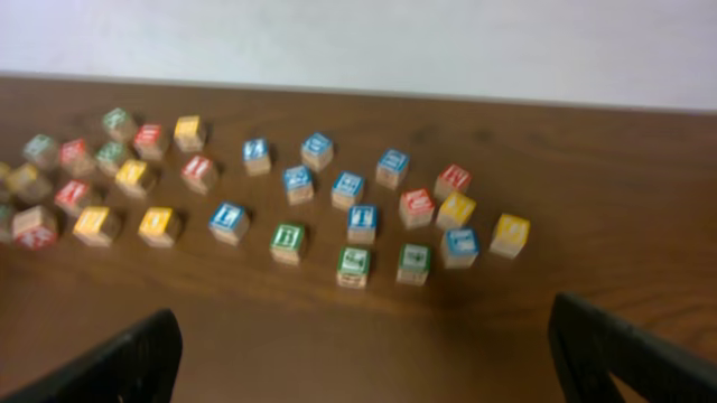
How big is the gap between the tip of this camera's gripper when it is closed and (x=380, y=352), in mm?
283

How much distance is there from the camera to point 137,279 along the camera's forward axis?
404 millimetres

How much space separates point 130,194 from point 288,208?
214 mm

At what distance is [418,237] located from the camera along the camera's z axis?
0.425 m

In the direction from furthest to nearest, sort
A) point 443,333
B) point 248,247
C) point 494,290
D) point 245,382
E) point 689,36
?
point 689,36 → point 248,247 → point 494,290 → point 443,333 → point 245,382

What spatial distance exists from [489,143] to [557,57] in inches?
5.92

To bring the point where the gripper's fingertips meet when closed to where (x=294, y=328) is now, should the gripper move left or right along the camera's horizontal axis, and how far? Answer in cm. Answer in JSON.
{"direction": "left", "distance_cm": 6.1}

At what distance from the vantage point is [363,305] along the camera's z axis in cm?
38.0

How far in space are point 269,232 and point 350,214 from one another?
0.102 m

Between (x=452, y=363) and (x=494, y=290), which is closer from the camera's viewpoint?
(x=452, y=363)

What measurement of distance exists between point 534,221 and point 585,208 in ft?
0.226

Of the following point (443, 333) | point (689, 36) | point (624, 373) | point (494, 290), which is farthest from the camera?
point (689, 36)

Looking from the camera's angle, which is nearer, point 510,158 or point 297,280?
point 297,280

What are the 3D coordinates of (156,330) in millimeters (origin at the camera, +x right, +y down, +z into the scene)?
(-46, 30, 84)

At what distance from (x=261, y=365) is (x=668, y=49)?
63.0 cm

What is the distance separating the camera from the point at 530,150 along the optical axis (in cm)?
50.1

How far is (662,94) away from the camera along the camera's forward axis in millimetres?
528

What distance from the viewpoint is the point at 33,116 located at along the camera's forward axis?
1.871ft

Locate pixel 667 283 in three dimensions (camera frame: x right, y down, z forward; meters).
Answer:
(0.335, 0.090, 0.386)

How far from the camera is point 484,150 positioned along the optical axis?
50.3 cm

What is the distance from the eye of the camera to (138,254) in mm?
422

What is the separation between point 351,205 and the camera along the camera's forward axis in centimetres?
44.0

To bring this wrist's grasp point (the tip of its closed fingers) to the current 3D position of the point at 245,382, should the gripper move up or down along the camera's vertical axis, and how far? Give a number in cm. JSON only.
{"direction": "down", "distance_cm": 13.7}

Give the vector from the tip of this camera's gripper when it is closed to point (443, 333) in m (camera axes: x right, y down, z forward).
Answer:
(0.088, 0.099, 0.268)

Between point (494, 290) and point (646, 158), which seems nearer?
point (494, 290)

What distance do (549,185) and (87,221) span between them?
0.562 meters

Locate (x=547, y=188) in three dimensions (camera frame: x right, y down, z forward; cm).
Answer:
(24.6, -1.4, 46.3)
